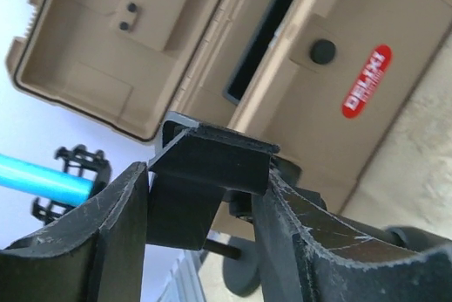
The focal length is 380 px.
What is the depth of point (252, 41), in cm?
52.9
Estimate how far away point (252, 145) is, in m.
0.13
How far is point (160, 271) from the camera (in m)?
0.78
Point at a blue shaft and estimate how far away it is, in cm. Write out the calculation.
Location: (0, 169)
Endpoints: (26, 192), (35, 164)
Size in the image = √((35 − 26)² + (192 − 164)²) = 29 px
Real size ≈ 3.1 cm
Distance from the camera = focal length × real size ÷ size in the image = 380 × 3.1 ÷ 29 = 40.6 cm
